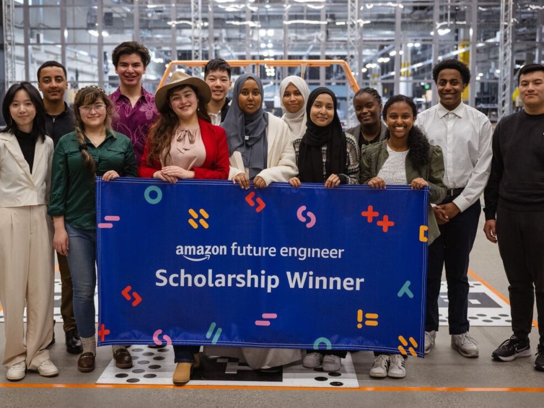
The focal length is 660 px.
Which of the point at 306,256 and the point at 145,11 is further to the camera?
the point at 145,11

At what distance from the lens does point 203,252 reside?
3599 millimetres

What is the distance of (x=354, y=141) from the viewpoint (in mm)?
3746

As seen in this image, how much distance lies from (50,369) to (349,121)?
17146mm

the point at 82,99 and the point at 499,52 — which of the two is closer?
the point at 82,99

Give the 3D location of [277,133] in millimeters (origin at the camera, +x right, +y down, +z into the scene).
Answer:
(31, -401, 3745)

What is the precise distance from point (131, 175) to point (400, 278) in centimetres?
162

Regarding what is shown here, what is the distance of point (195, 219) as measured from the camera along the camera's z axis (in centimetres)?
358

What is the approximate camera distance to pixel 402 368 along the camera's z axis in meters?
3.67

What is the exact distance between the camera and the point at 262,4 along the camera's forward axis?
22.3 metres

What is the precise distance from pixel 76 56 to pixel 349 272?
69.0ft

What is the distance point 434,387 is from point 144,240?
1.76 meters

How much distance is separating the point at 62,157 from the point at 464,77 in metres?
2.37

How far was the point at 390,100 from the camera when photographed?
3.71 meters

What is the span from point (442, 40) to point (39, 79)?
1987 cm

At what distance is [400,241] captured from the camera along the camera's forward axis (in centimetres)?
357

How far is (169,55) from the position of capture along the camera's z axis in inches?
878

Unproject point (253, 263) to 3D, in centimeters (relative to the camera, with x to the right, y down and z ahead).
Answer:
(-10, 33, 360)

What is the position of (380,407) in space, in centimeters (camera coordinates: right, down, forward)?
(53, 101, 324)

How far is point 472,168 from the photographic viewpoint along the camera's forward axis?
12.8 ft

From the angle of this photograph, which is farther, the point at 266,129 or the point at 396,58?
the point at 396,58
